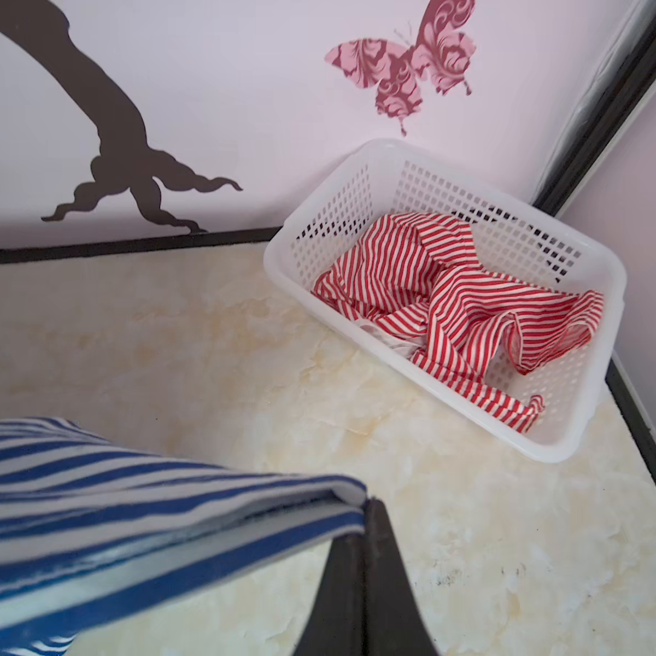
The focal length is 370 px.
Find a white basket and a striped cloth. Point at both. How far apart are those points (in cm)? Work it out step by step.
White basket: pixel (386, 179), depth ≈ 52.7 cm
Striped cloth: pixel (408, 281), depth ≈ 49.3 cm
Gap in the image plane ≈ 14.2 cm
Depth gap = 52.7 - 49.3 = 3.4 cm
Distance = sqrt(gap in the image plane^2 + depth gap^2) = sqrt(14.2^2 + 3.4^2) = 14.6 cm
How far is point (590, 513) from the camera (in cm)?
39.7
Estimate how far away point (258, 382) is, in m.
0.431
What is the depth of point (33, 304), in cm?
45.0
